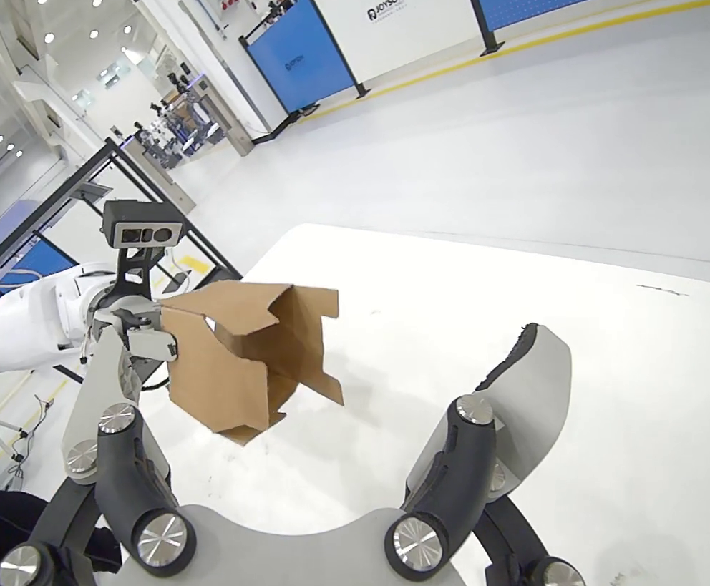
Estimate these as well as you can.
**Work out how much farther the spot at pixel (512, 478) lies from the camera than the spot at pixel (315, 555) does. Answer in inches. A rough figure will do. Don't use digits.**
One inch

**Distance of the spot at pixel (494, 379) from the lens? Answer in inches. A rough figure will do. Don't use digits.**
Four inches

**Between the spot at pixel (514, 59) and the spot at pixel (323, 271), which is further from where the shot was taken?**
The spot at pixel (514, 59)

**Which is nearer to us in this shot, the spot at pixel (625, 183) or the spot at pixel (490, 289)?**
The spot at pixel (490, 289)

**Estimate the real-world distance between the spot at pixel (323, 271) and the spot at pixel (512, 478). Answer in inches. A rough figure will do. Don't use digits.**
Twenty-one inches

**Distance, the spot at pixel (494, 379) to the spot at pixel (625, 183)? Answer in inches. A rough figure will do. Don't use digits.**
Fifty-eight inches

